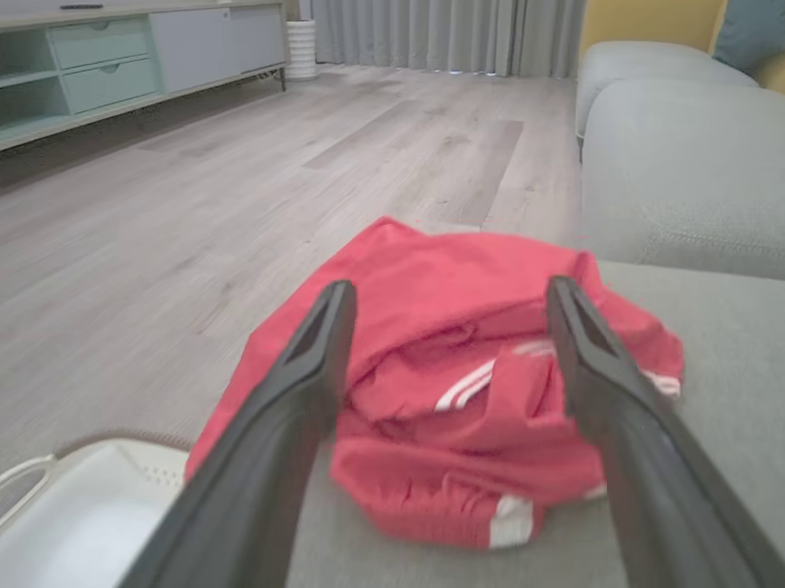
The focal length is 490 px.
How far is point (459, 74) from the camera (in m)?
3.667
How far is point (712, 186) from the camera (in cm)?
67.8
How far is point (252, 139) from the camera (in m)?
2.049
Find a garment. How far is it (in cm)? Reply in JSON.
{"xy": [463, 455], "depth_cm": 22.4}
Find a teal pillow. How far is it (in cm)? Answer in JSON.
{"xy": [754, 37], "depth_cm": 162.9}
